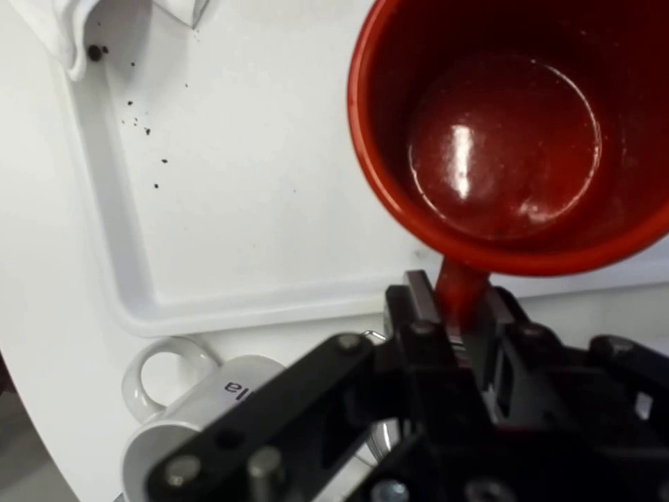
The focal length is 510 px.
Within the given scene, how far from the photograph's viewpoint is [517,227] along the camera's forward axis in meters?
0.169

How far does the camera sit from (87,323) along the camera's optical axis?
0.403 metres

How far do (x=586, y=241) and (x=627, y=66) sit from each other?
0.055m

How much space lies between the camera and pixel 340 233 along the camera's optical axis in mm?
325

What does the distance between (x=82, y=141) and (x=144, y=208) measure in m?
0.058

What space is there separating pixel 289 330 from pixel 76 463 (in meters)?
0.239

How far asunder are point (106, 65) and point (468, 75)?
10.99 inches

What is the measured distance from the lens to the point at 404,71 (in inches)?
5.95

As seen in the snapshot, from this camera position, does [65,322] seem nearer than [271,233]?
No

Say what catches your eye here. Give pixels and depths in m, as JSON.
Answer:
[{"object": "handle", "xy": [460, 288], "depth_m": 0.151}]

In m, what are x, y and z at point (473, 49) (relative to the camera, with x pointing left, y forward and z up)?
(-0.045, 0.165, 0.065)

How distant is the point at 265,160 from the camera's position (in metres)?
0.332

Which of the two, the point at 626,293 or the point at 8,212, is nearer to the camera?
the point at 626,293

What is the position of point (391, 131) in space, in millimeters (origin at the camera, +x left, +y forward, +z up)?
(-18, 157, 37)

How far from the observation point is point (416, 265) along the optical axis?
314 mm

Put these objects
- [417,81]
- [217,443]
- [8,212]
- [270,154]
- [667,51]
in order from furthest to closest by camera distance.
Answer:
[8,212] > [270,154] > [417,81] > [667,51] > [217,443]

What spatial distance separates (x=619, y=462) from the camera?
77 mm

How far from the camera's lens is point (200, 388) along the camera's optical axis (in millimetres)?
315
